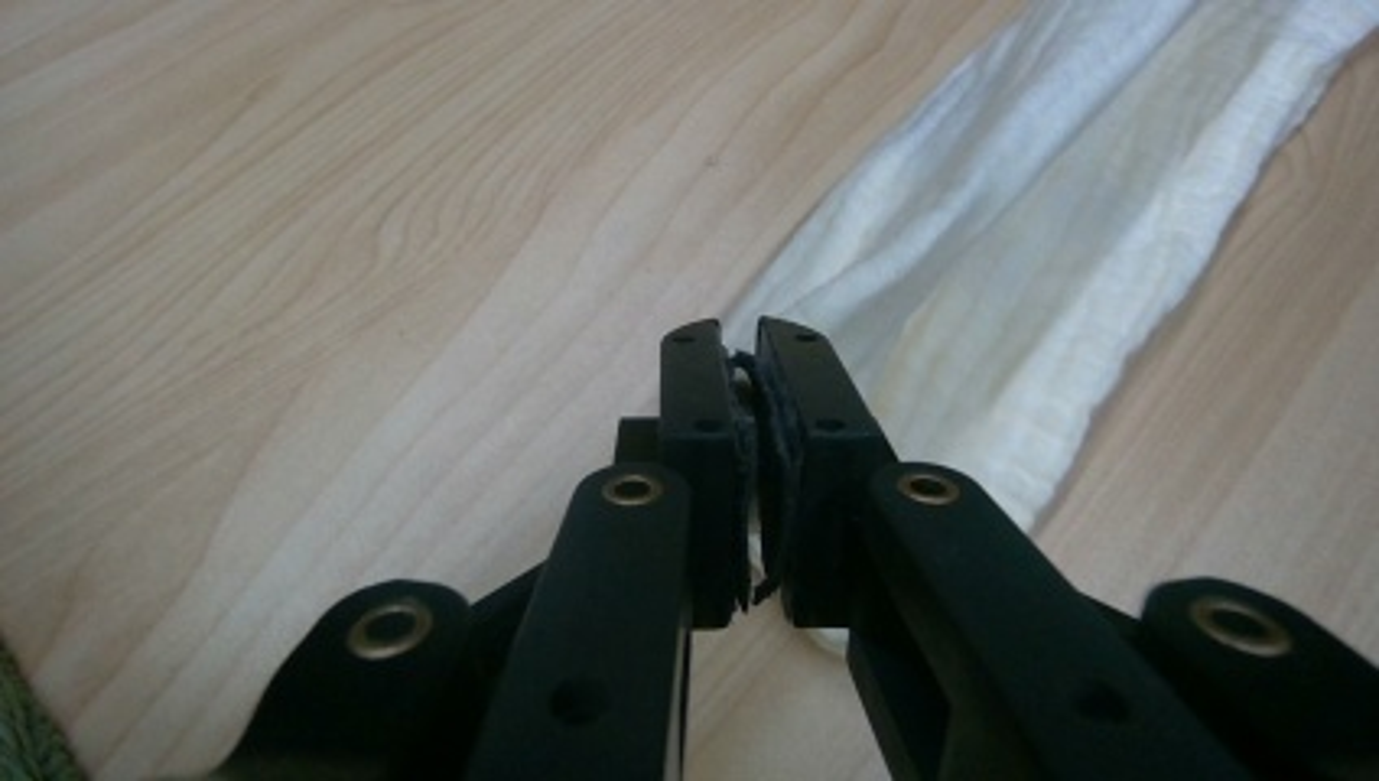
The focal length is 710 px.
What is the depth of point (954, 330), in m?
0.178
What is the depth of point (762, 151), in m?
0.203
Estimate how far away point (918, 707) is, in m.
0.069
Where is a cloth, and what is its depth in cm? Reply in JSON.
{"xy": [996, 252], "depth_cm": 18.7}
